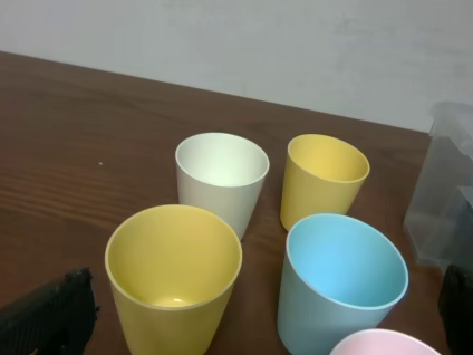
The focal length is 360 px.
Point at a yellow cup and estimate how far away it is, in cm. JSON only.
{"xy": [328, 165], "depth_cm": 35.8}
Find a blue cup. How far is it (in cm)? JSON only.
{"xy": [345, 274], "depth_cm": 27.1}
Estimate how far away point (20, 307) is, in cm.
7.0
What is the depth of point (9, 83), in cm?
51.6
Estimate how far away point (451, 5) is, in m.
0.49
